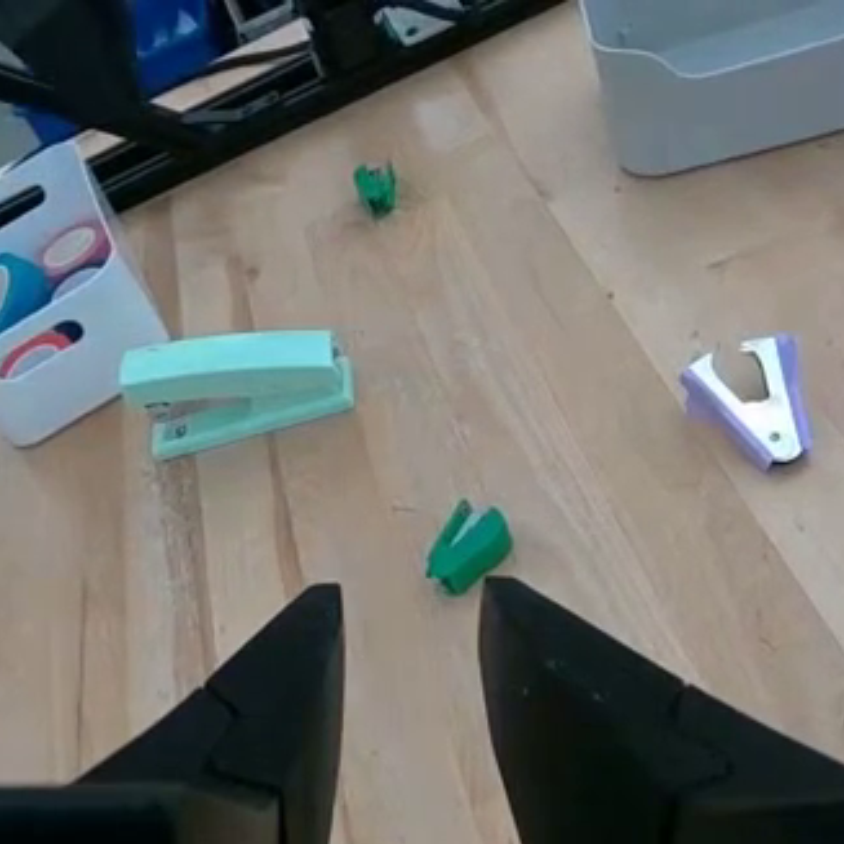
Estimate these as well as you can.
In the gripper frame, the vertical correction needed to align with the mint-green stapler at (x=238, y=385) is 0.055 meters down.
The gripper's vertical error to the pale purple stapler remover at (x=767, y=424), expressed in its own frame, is 0.044 meters down.
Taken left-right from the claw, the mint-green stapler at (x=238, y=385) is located 0.056 meters left.
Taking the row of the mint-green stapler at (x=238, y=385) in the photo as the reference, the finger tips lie below it.
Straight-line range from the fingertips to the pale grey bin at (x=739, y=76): 0.410 meters.
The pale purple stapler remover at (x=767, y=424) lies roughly 0.280 meters from the fingertips.
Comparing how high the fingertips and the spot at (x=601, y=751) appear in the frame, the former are higher.
